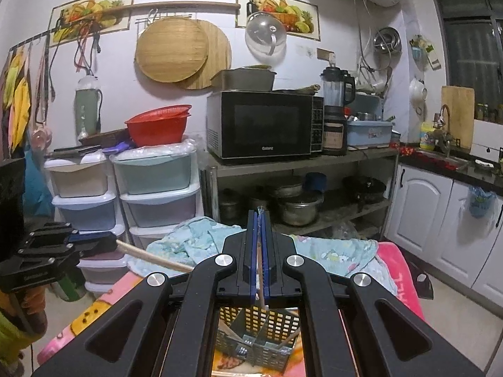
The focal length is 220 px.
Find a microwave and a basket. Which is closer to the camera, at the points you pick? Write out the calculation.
Microwave: pixel (249, 126), depth ≈ 81.7 cm
Basket: pixel (260, 338), depth ≈ 28.1 cm
Compare the depths: 28.1 < 81.7
Closer: basket
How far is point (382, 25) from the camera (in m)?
1.307
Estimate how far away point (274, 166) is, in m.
0.871
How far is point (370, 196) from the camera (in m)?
1.224
